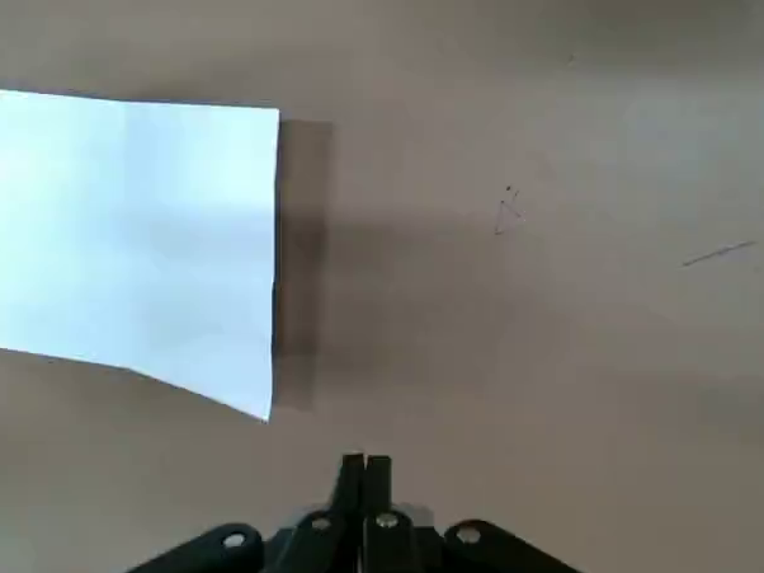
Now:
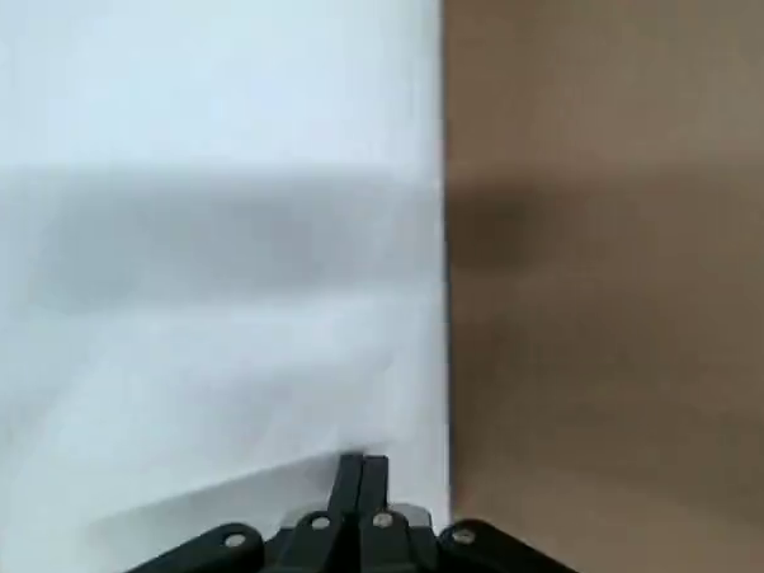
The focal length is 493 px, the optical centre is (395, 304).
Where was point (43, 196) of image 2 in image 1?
out of view
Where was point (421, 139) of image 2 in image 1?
[115, 169]
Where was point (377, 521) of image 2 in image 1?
on the gripper
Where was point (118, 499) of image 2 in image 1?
out of view
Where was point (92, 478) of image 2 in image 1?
out of view
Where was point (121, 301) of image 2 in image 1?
out of view
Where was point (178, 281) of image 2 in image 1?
out of view
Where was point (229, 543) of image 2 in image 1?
on the gripper
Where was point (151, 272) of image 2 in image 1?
out of view
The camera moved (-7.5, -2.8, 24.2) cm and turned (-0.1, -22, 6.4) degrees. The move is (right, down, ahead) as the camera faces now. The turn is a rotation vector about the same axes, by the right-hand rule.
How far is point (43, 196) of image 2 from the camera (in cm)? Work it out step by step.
Same point in image 1: out of view, so can't triangulate
Depth ≈ 11.4 cm
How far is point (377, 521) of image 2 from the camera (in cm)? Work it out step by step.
Same point in image 1: it moves with the camera, so can't triangulate
Depth ≈ 10.8 cm
